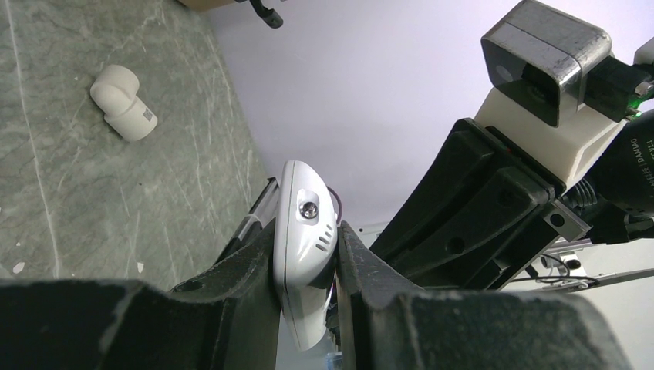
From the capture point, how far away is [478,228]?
15.5 centimetres

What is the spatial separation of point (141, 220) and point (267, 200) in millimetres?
365

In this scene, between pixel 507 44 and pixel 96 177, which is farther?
pixel 96 177

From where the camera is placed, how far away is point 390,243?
17.8 cm

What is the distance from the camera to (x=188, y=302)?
0.04 meters

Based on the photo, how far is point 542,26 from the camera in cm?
12.7

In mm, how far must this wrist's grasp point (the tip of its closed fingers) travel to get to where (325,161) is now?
592

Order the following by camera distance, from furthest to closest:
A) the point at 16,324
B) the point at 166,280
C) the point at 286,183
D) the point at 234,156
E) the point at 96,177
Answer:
the point at 234,156, the point at 166,280, the point at 96,177, the point at 286,183, the point at 16,324

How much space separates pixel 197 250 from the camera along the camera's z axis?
0.42 m

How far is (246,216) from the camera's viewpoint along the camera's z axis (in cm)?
58.1

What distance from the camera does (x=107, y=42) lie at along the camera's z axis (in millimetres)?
346

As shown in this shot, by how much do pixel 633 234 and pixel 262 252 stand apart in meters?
0.27

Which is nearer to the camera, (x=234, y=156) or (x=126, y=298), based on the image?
(x=126, y=298)

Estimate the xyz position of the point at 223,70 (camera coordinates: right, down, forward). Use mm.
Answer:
(-196, -222, 632)

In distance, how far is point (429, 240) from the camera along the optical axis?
167mm

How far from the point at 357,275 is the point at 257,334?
28 millimetres

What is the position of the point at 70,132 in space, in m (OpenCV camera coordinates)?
(-0.216, -0.046, 0.278)

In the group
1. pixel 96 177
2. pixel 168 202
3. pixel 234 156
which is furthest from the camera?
pixel 234 156

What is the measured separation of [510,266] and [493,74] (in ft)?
0.33

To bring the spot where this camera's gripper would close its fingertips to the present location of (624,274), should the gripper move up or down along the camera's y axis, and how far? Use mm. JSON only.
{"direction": "down", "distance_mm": 154}

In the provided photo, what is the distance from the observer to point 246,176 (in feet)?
2.05

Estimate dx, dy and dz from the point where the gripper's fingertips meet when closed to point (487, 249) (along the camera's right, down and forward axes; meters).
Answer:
(0.087, 0.014, 0.017)

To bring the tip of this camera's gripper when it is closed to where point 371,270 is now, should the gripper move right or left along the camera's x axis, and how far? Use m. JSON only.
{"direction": "right", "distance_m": 0.018}

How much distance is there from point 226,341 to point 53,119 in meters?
0.30

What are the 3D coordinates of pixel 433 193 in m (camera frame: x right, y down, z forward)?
(0.055, 0.004, 0.173)

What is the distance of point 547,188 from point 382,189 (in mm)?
605

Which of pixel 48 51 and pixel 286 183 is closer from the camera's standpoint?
pixel 286 183
